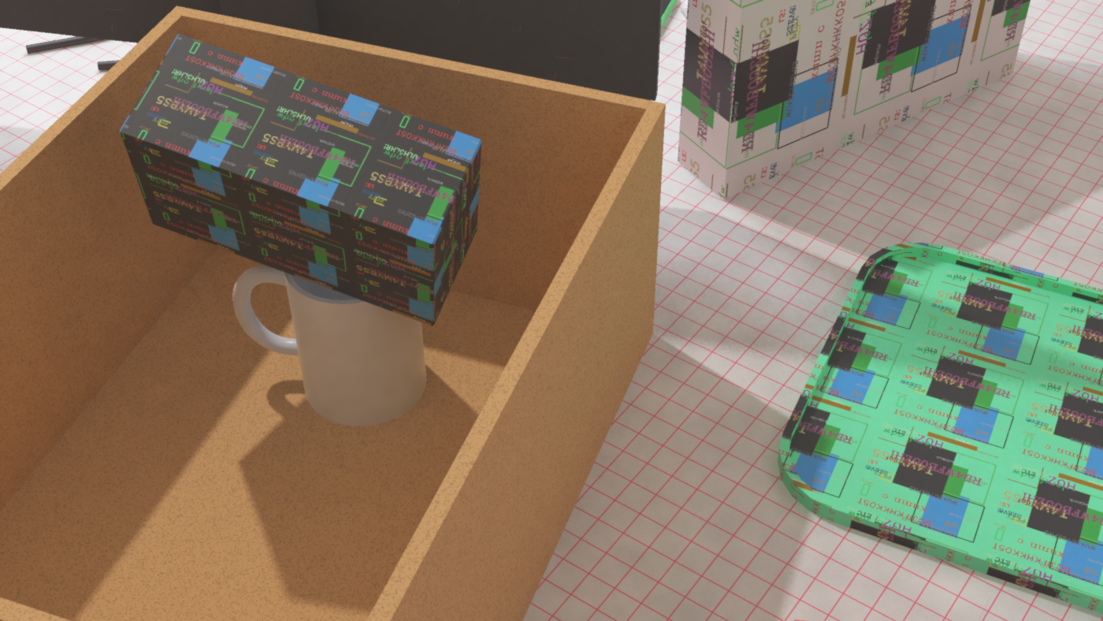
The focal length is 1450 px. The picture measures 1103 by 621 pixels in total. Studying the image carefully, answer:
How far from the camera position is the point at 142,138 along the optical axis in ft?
2.29

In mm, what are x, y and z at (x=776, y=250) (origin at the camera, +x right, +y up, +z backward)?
(147, 39, -948)

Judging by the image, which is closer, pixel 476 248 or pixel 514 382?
pixel 514 382

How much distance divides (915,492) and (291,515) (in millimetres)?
341

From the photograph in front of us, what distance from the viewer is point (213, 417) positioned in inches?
32.99

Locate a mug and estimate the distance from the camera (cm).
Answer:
(342,349), 79.1 cm

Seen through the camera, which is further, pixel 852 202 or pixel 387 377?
pixel 852 202

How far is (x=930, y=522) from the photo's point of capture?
0.78 m

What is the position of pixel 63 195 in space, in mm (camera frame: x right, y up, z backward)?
(-261, 62, -776)

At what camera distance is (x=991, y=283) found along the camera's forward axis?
3.014ft

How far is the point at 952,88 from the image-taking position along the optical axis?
1.06 metres

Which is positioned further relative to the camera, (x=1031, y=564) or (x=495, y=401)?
(x=1031, y=564)

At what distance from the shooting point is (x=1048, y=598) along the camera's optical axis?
0.74 meters

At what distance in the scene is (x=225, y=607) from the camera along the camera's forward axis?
2.428 ft

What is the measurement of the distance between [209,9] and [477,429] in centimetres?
48.2

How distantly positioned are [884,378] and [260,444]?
366 millimetres

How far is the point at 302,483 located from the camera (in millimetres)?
801

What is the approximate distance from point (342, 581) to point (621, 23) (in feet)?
1.27
